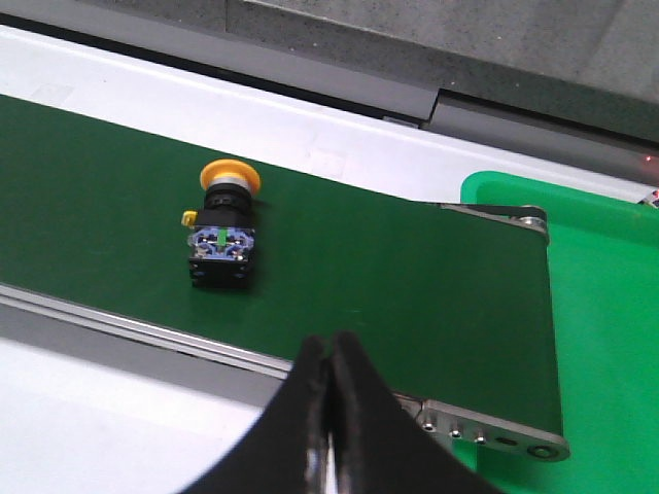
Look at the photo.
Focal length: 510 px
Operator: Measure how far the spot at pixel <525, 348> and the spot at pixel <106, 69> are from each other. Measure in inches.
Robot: Around 18.7 inches.
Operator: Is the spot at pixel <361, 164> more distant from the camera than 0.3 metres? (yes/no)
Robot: Yes.
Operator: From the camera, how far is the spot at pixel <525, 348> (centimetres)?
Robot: Around 30.0 centimetres.
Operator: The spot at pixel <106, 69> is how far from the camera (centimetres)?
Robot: Around 52.8 centimetres.
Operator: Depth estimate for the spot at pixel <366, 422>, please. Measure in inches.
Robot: Around 3.0 inches.
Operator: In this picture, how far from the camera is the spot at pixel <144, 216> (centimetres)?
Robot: Around 32.4 centimetres.
